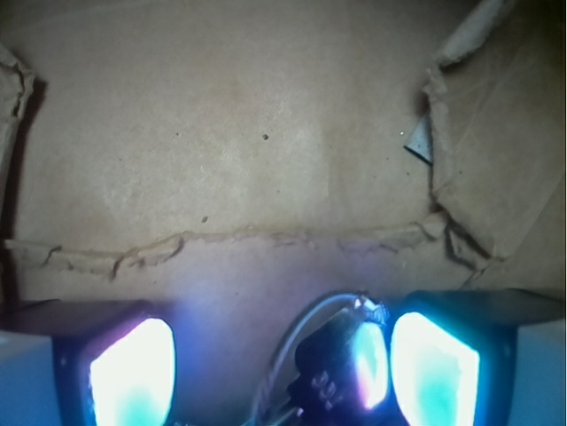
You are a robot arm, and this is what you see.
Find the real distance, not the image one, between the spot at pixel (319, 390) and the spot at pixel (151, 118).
77 mm

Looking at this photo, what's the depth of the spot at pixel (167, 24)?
70 mm

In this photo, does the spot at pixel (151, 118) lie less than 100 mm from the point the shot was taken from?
Yes

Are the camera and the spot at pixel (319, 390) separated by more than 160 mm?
No

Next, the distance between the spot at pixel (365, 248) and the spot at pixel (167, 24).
74 mm

